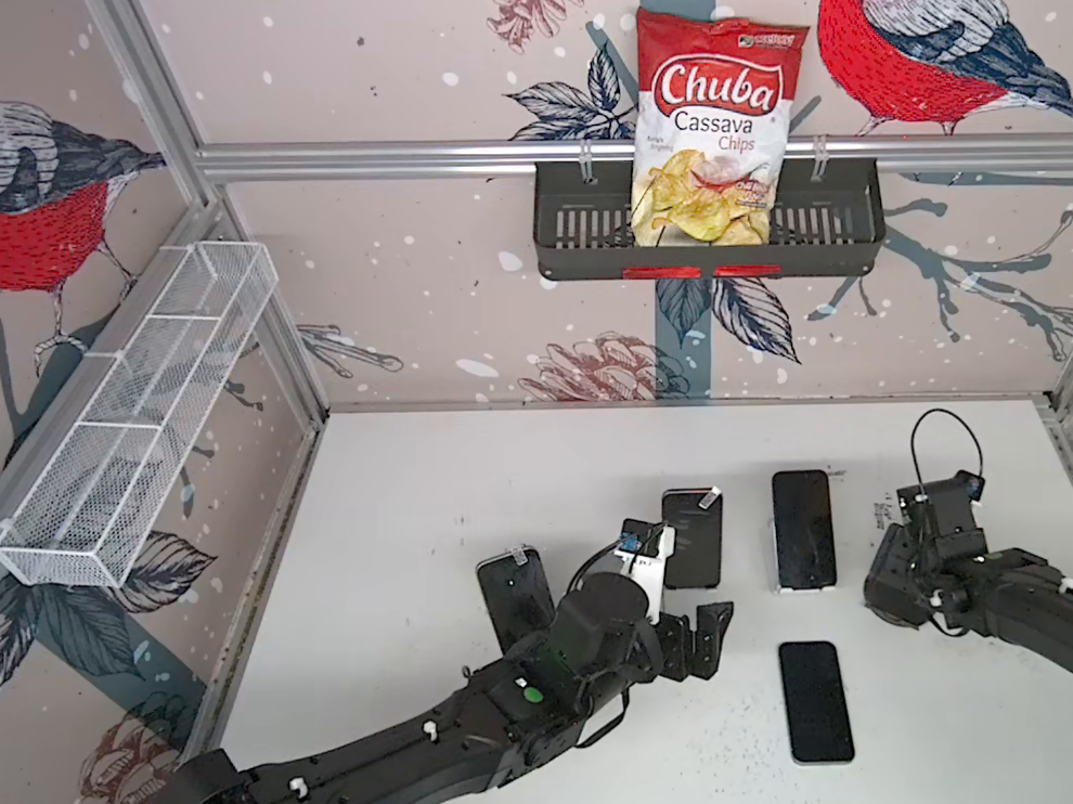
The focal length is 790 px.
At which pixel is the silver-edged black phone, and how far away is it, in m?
(802, 497), 0.975 m
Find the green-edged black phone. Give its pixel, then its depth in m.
(819, 720), 0.908 m
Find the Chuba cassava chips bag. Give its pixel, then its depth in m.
(710, 92), 0.842 m
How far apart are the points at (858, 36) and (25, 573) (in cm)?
97.4
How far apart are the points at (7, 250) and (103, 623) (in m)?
0.372
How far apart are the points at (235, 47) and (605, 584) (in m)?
0.752
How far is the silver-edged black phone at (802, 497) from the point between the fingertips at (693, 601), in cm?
23.7
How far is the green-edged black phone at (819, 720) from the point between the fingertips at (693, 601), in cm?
23.2
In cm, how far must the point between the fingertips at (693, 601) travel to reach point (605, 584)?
19.9
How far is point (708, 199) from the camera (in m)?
0.884
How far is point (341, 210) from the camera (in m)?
1.029
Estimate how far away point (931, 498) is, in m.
0.747
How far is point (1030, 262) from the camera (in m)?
1.098
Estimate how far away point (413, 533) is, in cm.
110.1
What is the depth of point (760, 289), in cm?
114.1
